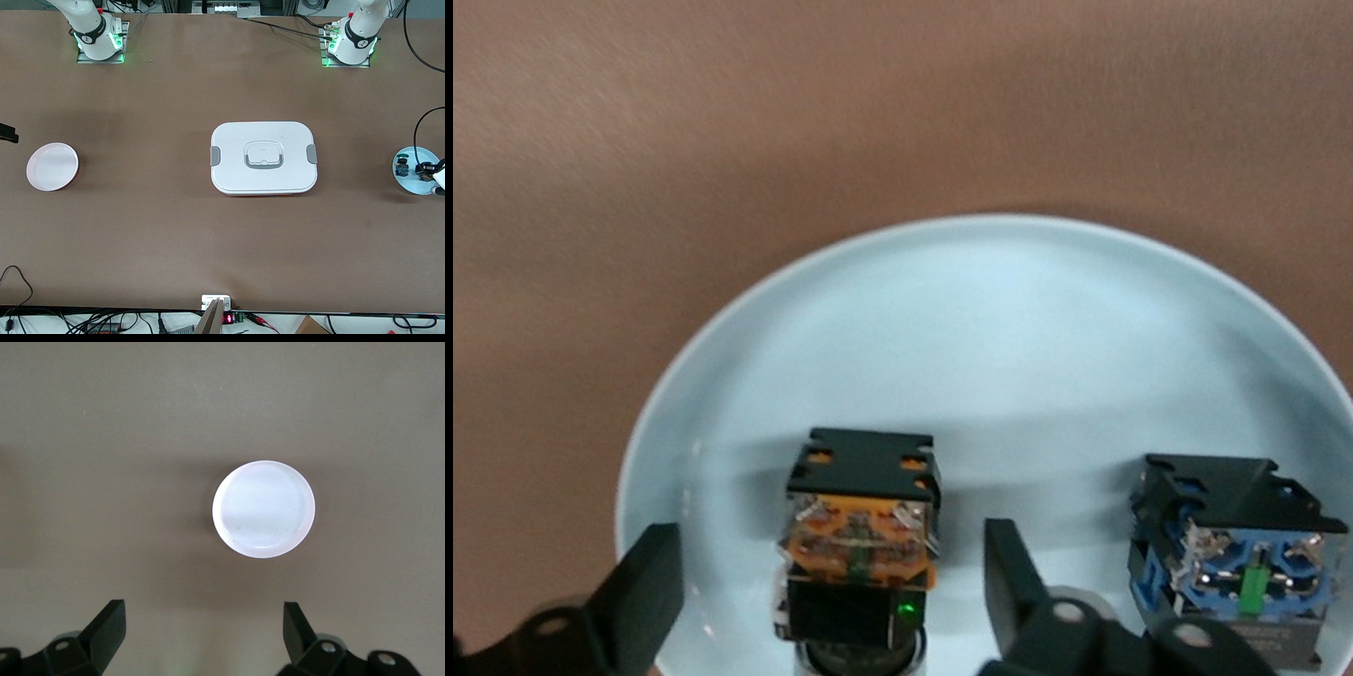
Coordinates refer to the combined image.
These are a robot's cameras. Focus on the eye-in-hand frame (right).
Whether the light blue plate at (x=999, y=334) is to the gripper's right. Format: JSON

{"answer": true}

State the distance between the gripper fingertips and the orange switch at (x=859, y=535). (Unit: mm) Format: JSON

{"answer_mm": 31}

